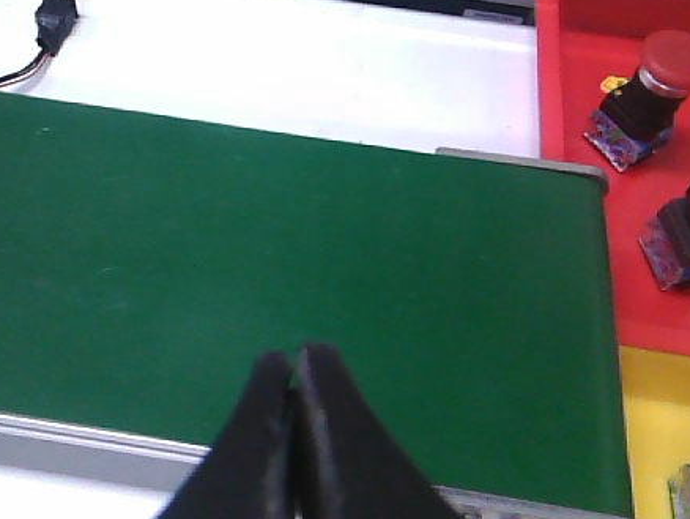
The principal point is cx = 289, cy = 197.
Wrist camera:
1. Could you work out the 3D offset from the gripper's fingertips to the red button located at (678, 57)? Three numbers please, in cm, along the camera axes: x right, y forward, z up.
(19.0, 27.2, 10.1)
